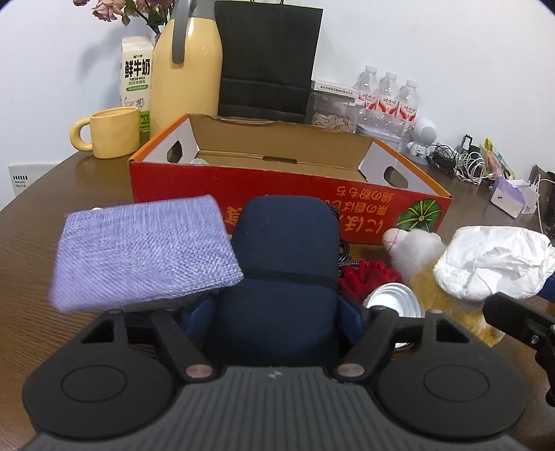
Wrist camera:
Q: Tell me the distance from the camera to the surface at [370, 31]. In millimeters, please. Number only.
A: 503
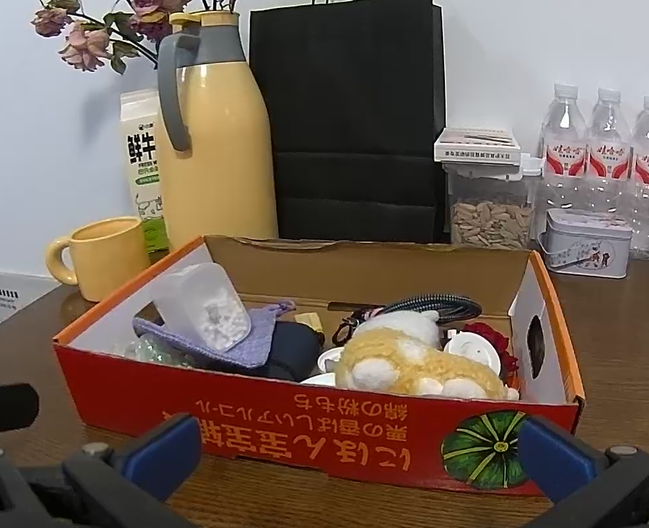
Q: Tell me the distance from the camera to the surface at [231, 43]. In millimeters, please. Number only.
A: 510
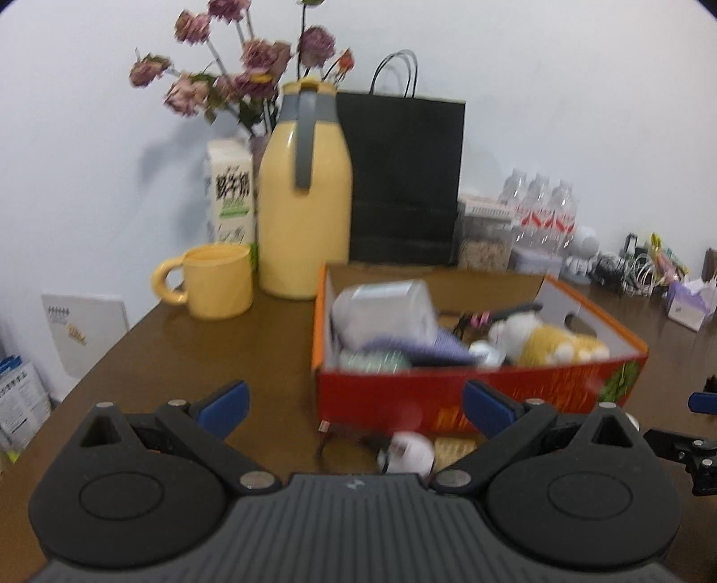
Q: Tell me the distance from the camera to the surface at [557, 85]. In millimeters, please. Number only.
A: 546
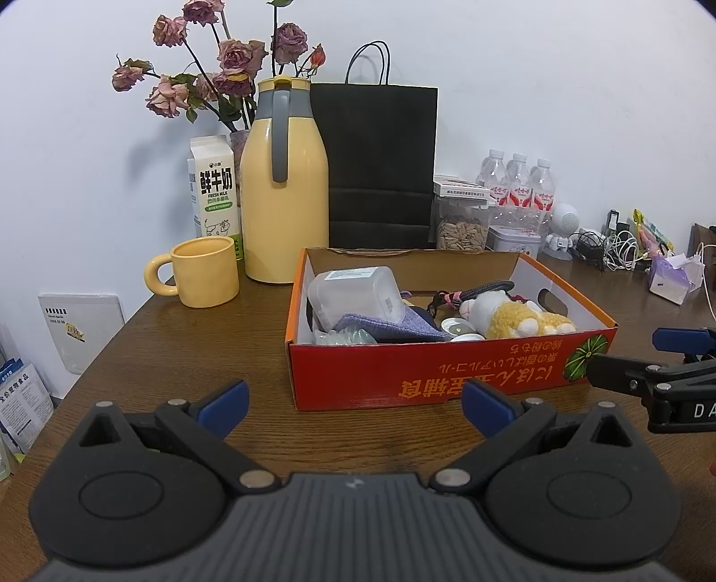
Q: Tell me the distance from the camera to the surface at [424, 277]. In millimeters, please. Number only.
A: 470
